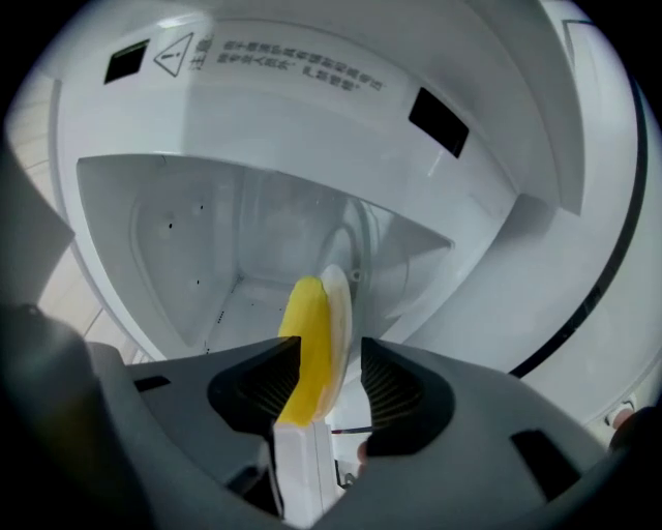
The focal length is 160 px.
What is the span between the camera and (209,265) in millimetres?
256

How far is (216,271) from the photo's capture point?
284 mm

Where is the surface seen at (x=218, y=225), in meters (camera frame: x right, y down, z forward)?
(-0.212, -0.070, 0.255)

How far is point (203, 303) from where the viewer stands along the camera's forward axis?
24.3cm

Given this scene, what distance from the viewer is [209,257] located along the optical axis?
0.25 meters

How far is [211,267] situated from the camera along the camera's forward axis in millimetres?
264

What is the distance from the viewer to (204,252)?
0.23 metres

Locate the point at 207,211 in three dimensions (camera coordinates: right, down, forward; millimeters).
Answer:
(-205, -84, 213)

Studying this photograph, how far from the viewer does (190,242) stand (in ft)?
0.62

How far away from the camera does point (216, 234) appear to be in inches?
10.16

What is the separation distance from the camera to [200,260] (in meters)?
0.22
